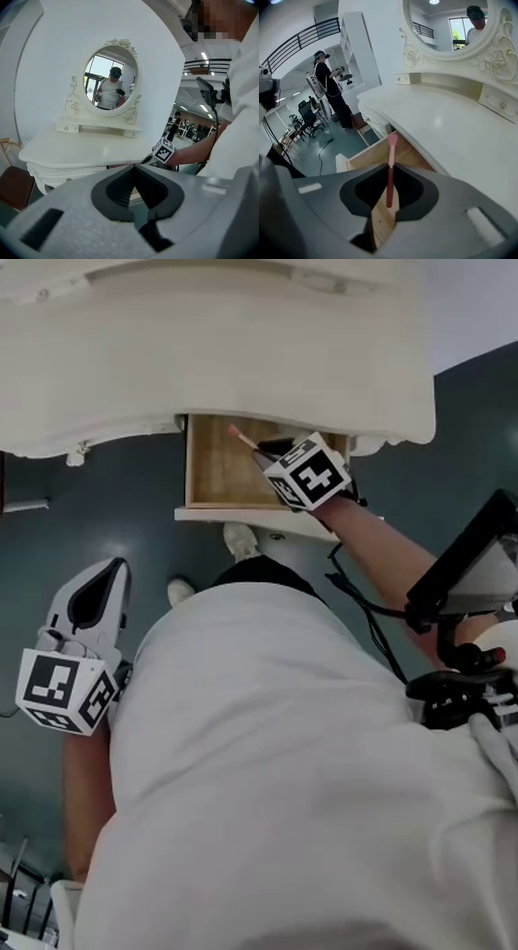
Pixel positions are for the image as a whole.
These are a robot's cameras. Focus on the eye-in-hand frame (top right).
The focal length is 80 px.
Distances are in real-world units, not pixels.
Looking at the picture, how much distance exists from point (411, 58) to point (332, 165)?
1.71m

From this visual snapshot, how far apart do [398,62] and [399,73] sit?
236 millimetres

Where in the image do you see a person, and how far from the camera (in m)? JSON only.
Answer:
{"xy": [327, 80], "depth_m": 0.977}

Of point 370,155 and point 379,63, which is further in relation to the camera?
point 379,63

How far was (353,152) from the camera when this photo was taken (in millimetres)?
1175

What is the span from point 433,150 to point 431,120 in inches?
3.54

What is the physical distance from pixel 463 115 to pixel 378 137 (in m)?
1.19

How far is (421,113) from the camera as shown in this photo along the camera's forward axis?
0.21 m

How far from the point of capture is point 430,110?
0.21 metres

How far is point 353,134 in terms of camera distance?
148.4 cm

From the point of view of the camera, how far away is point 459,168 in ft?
0.29

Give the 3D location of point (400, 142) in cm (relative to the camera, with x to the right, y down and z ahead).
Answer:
(5.0, 5.2, 30.3)

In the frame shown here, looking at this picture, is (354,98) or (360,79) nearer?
(354,98)

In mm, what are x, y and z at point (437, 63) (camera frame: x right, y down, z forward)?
(269, -368, 298)

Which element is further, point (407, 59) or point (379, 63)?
point (379, 63)

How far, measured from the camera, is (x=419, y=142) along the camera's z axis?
14.7cm

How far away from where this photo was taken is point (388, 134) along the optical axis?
285mm

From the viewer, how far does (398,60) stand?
53.2 cm
